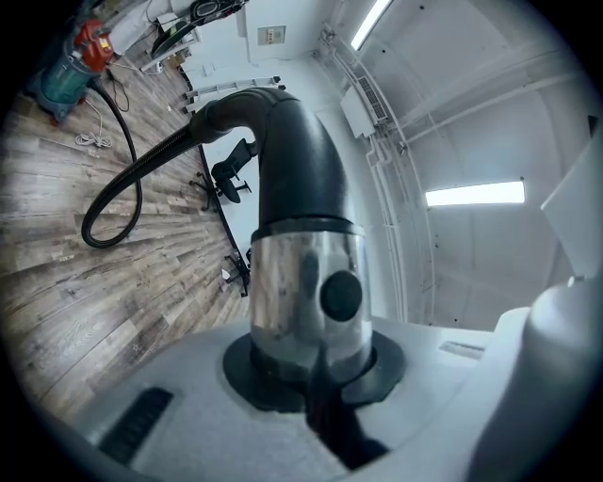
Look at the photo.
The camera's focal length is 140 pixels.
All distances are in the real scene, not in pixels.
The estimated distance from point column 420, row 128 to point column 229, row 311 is 371 cm.
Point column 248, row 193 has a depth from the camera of 228 cm.
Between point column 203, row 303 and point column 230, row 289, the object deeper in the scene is point column 230, row 289.
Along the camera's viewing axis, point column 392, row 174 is 234 cm out.
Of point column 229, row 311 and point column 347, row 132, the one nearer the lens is point column 229, row 311.
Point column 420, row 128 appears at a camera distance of 156 cm.
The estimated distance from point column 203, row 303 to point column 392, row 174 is 336 cm.
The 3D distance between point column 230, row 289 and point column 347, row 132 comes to 343 cm.
